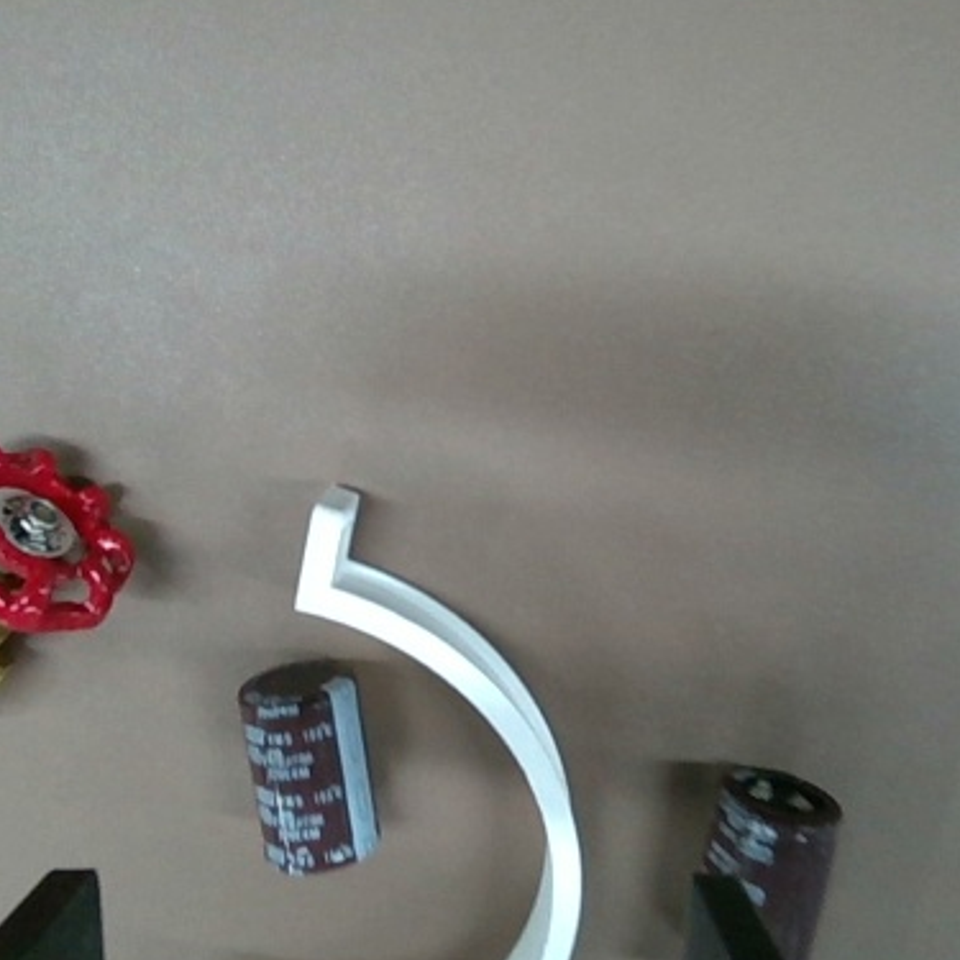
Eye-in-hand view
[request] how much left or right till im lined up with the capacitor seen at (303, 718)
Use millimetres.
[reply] left: 26
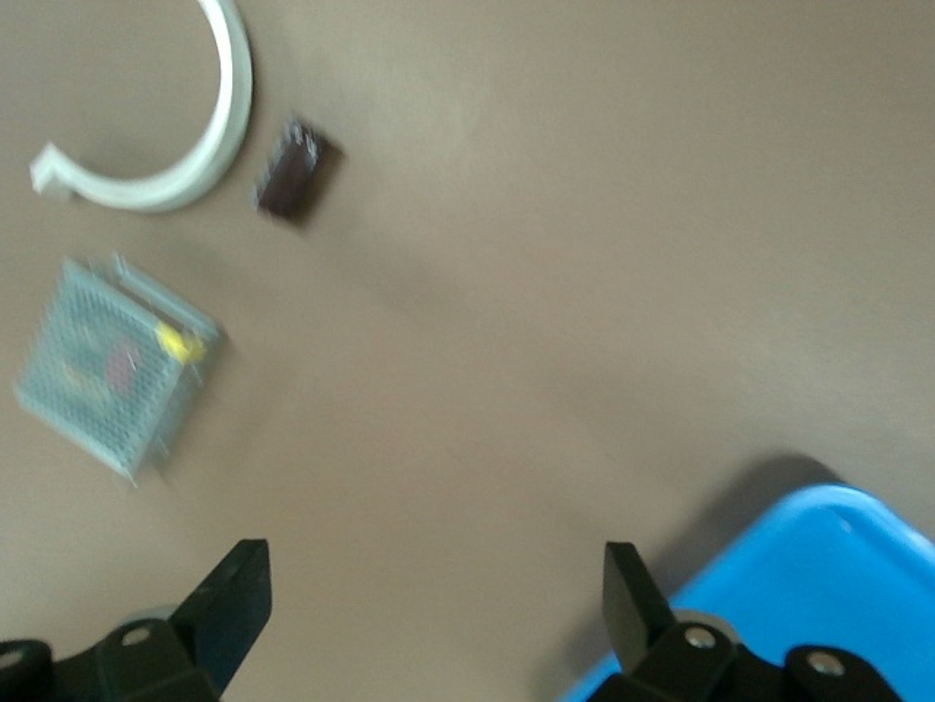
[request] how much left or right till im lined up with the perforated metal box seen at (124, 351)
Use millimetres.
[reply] left: 224
